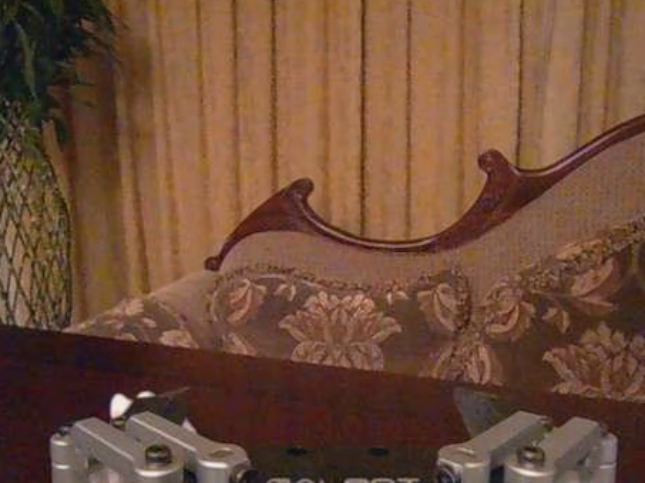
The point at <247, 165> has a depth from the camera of 2.36 metres.
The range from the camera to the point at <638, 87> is 1.88 metres.
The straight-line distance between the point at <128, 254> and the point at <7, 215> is 0.68 metres.
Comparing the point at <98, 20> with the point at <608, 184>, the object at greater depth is the point at <98, 20>.
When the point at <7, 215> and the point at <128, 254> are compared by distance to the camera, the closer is the point at <7, 215>.
